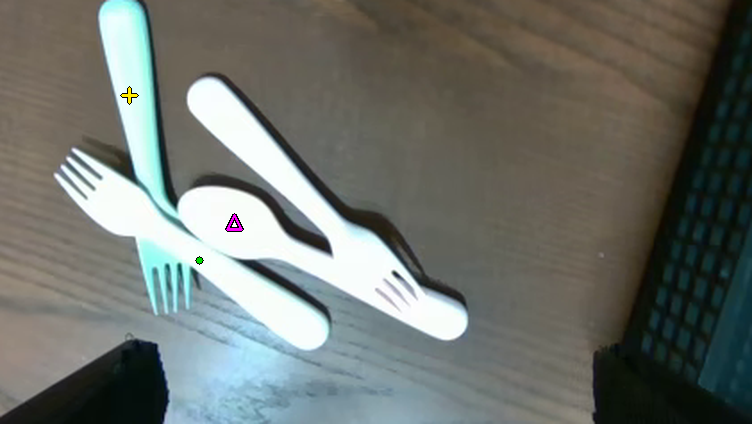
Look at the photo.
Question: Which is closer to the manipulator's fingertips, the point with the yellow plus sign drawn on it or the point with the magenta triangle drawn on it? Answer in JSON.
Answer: {"value": "point with the magenta triangle drawn on it"}

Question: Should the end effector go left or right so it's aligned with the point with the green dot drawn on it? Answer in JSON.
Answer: {"value": "left"}

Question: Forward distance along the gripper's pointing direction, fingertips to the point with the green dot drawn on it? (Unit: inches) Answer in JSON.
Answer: {"value_in": 6.8}

